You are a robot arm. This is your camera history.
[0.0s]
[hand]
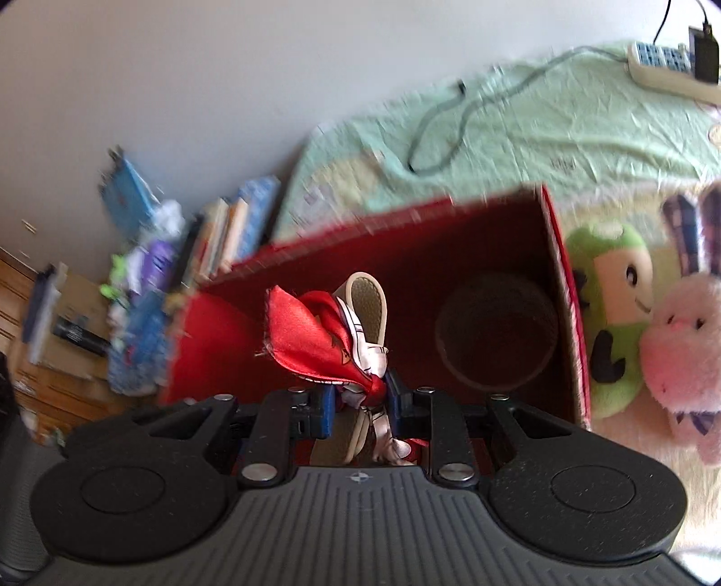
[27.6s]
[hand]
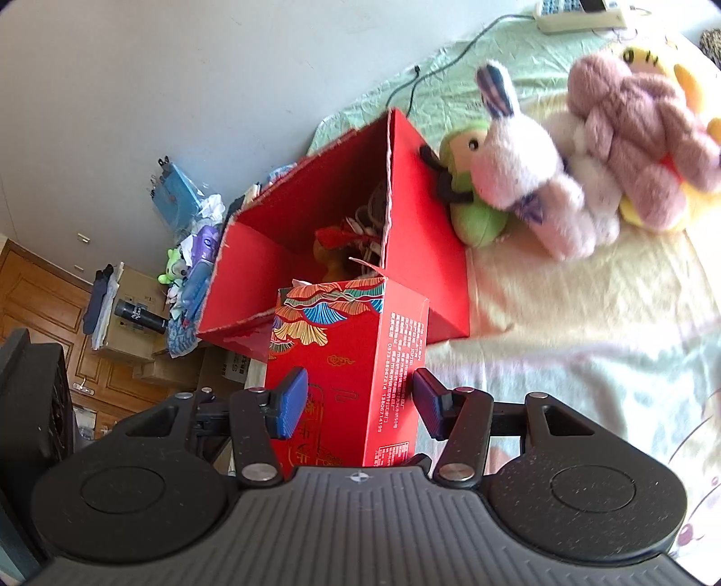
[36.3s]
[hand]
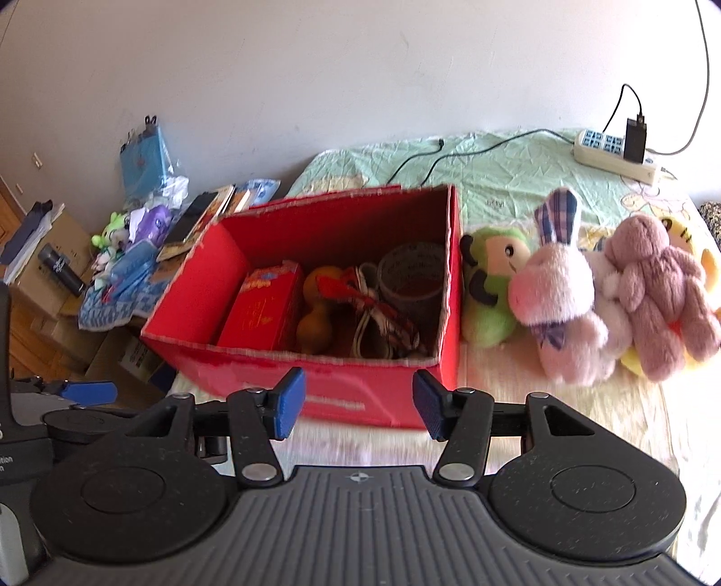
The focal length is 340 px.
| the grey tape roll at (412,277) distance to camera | 39.2 centimetres. |
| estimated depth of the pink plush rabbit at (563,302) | 21.8 centimetres. |
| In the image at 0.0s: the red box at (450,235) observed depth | 19.2 centimetres. |
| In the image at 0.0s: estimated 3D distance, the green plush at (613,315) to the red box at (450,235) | 11.0 centimetres. |
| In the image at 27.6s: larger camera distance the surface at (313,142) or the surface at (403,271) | The surface at (313,142). |
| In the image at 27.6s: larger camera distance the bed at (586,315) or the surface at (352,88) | The surface at (352,88). |
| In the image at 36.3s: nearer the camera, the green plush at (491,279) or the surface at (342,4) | The green plush at (491,279). |
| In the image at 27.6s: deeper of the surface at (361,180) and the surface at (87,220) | The surface at (87,220). |
